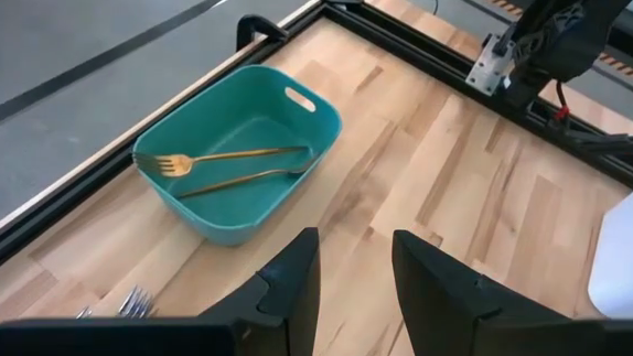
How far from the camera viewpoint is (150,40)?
6.060 feet

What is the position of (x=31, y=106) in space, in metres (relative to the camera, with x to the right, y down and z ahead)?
(-1.186, -0.298, 1.503)

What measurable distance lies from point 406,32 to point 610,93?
2.243 m

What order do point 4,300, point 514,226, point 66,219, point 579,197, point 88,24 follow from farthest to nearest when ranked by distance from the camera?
point 88,24 > point 579,197 > point 514,226 > point 66,219 > point 4,300

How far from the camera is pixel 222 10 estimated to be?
2.100 m

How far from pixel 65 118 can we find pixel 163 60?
1.735ft

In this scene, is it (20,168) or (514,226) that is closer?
(514,226)

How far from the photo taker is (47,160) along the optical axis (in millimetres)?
1376

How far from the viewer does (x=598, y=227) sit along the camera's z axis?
1.635 feet

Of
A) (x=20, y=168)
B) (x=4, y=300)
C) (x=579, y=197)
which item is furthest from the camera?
(x=20, y=168)

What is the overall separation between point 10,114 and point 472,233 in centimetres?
178.9

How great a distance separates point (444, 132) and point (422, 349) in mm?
511

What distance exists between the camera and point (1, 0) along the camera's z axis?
1816 millimetres

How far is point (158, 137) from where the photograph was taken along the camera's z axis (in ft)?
1.229

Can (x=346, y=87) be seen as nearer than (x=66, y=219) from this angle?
No

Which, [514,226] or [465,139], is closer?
[514,226]

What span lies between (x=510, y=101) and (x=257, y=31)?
0.427 meters

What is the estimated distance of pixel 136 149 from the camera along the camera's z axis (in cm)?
34.9

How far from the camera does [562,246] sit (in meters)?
0.470

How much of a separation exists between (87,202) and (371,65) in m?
0.460

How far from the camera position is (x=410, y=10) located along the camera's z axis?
28.40 inches

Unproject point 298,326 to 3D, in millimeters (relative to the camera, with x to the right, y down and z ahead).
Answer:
(-3, 28, 67)

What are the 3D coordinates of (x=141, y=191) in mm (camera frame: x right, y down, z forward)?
(-201, 15, 414)
